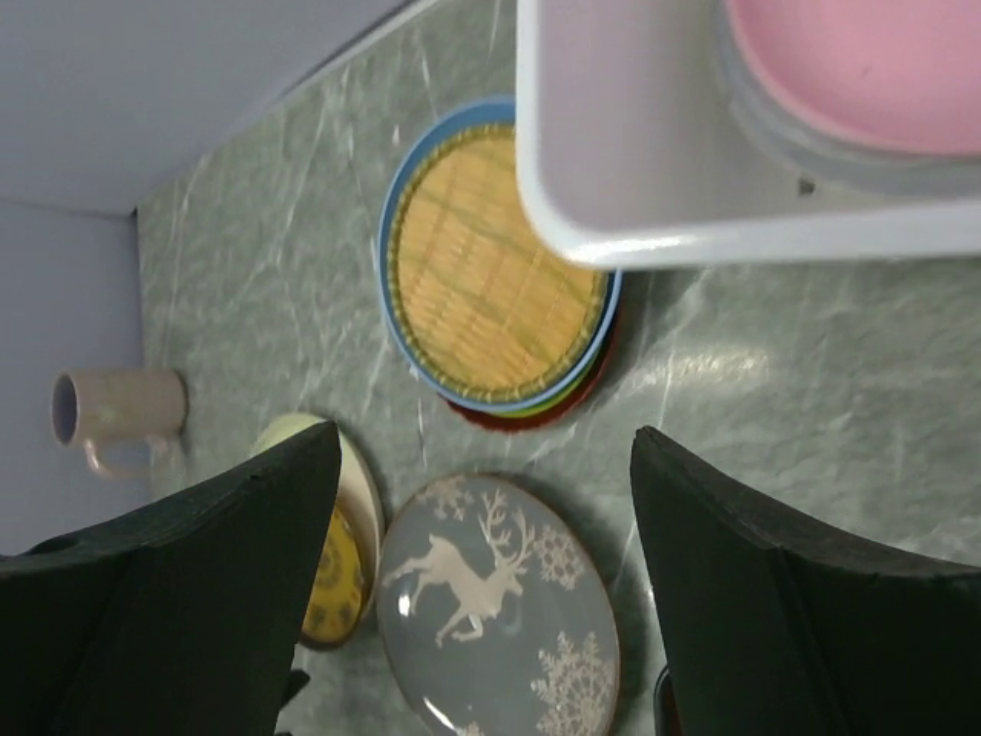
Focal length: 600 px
Quick one: is the plates at <488, 545> closer to the lens than the pink plate at <874, 69>, or farther?
Options: farther | closer
farther
Direction check: does moving the pink plate at <874, 69> to the plates at <488, 545> mean going left or right in the image?
Options: left | right
left
To place the plates at <488, 545> at the pink plate at <874, 69>, would a person move it down or up in the picture?
Options: up | down
up
